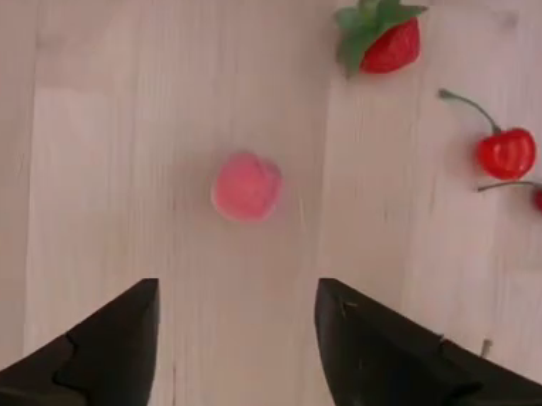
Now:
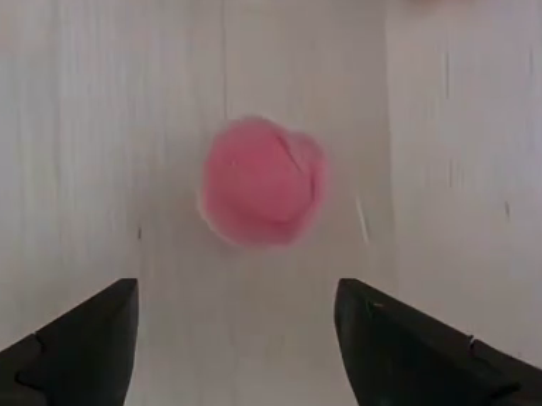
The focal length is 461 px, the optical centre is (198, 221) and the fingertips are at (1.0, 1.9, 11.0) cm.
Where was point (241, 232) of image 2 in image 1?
[233, 212]
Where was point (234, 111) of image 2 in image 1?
[234, 141]
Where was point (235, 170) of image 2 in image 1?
[233, 180]
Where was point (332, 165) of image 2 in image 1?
[286, 179]
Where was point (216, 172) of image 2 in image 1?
[222, 179]
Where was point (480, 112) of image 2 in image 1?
[377, 156]
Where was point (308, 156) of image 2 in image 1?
[272, 176]
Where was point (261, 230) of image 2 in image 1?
[244, 212]
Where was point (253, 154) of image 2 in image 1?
[243, 172]
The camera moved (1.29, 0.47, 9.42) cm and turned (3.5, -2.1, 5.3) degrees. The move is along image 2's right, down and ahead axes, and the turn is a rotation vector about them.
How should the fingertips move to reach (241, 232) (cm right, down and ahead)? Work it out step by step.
Match in image 1: (233, 212)
Lens distortion: small
Corrected for the turn = (233, 212) rotated by (-3.5, 2.1, -5.3) degrees = (250, 236)
Parallax in x = 250 - 241 = 9 px, too small to triangulate
Depth by eye ≈ 11.3 cm
Right of the camera = (x - centre x) * depth / focal length = (241 - 198) * 11.3 / 461 = 1.1 cm
Down from the camera = (y - centre y) * depth / focal length = (232 - 221) * 11.3 / 461 = 0.3 cm
From the fingertips = (right, down, depth) - fingertips = (1.1, 0.3, 11.3) - (1.0, 1.9, 11.0) = (0.1, -1.6, 0.3) cm
Would closing now pinch that exact spot? maybe
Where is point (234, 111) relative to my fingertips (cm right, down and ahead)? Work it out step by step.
Match in image 1: (234, 141)
Lens distortion: small
Corrected for the turn = (234, 141) rotated by (-3.5, 2.1, -5.3) degrees = (244, 166)
Parallax in y = 166 - 111 = 55 px
Pixels from centre = 166 - 221 = -55 px
Depth = (focal length * move down - pixels from centre * move ahead) / parallax = (461 * 0.47 - (-55) * 9.42) / 55 = (216.67 - (-518.1)) / 55 = 734.77 / 55 = 13.4 cm
Right of the camera = (x - centre x) * depth / focal length = (234 - 198) * 13.4 / 461 = 1.0 cm
Down from the camera = (y - centre y) * depth / focal length = (111 - 221) * 13.4 / 461 = -3.2 cm
From the fingertips = (right, down, depth) - fingertips = (1.0, -3.2, 13.4) - (1.0, 1.9, 11.0) = (0.0, -5.1, 2.4) cm
Would closing now pinch that exact spot? no
